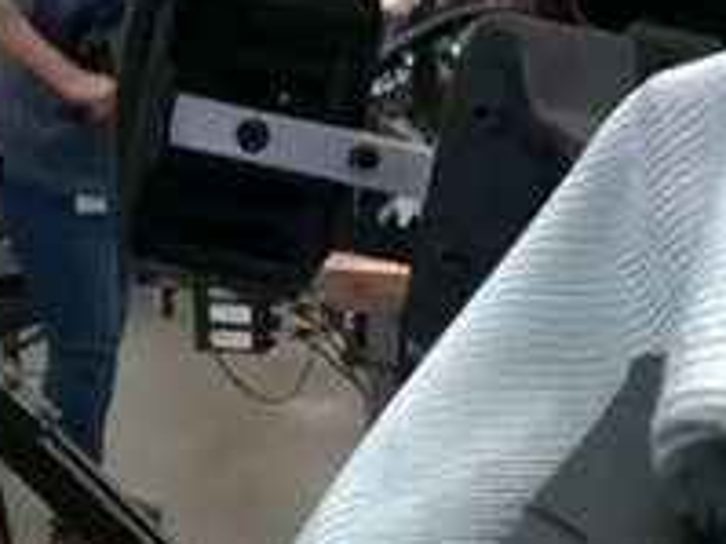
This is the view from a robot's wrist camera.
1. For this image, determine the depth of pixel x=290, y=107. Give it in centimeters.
About 21.0 centimeters.
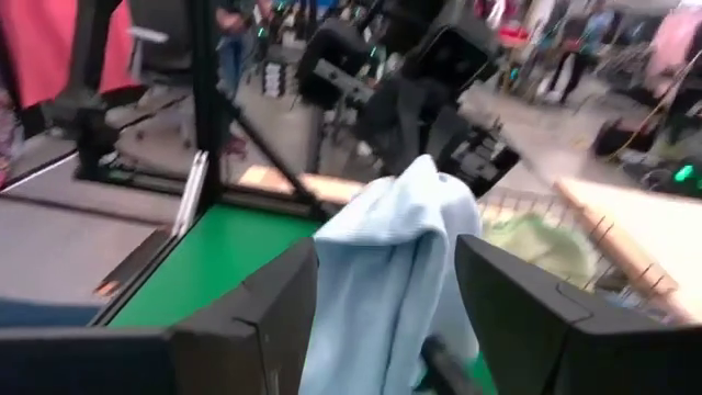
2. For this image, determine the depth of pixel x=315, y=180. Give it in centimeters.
About 84.7 centimeters.
